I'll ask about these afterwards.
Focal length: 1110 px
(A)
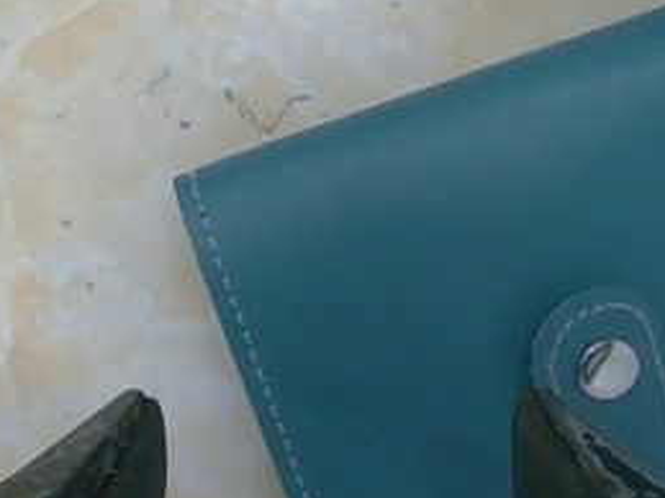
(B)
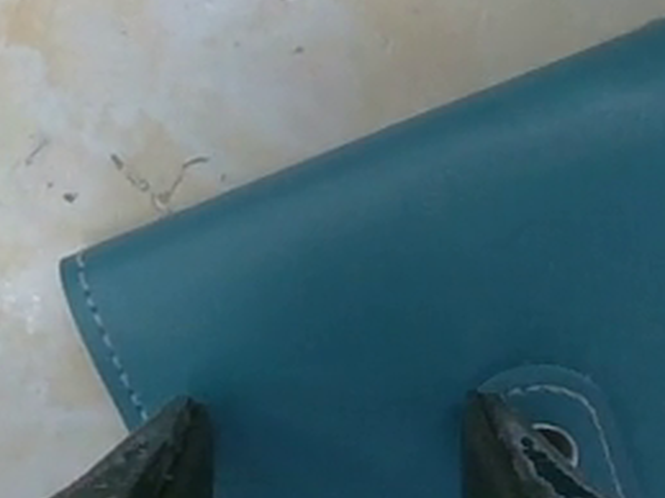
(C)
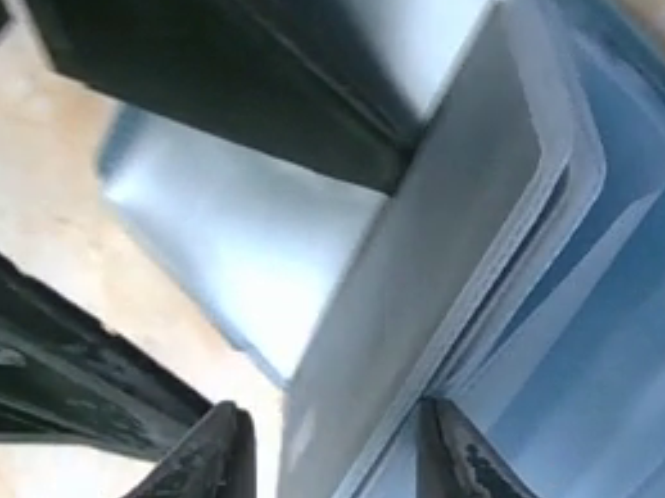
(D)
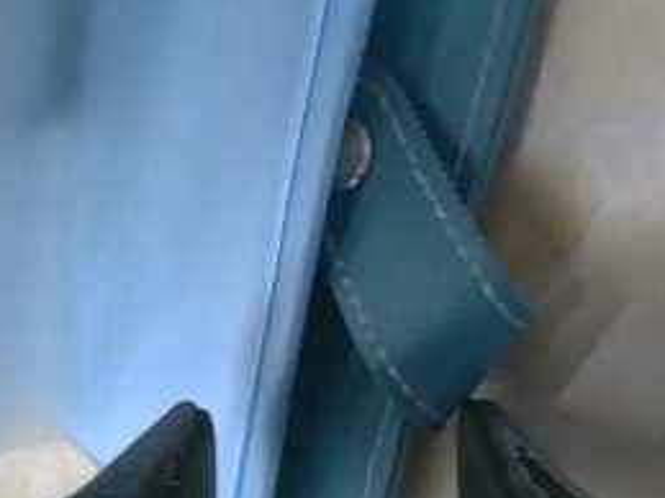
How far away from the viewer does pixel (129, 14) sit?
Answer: 6.4 inches or so.
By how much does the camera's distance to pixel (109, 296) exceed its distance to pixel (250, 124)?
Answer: About 1.1 inches further away.
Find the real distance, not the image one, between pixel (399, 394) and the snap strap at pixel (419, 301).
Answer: Estimated: 0.5 inches.
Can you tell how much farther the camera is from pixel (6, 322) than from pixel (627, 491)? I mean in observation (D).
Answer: Estimated 1.7 inches.
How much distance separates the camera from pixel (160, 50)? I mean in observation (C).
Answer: Approximately 7.6 inches.
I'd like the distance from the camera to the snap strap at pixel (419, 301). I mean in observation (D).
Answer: It's about 5.4 inches away.
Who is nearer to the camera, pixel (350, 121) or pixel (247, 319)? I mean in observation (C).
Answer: That would be pixel (350, 121).
